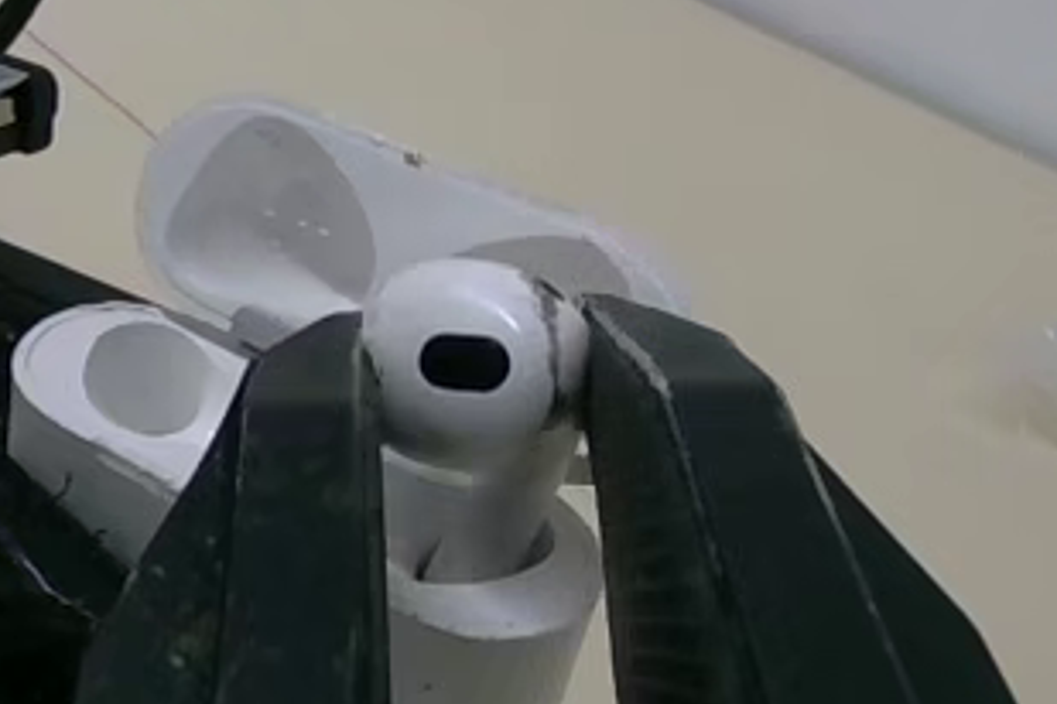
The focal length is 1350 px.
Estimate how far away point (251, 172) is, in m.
0.156
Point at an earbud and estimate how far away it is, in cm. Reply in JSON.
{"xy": [480, 350], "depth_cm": 9.5}
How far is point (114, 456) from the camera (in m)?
0.107
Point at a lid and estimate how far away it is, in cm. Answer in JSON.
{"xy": [275, 210], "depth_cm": 15.6}
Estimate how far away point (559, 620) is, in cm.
10.3
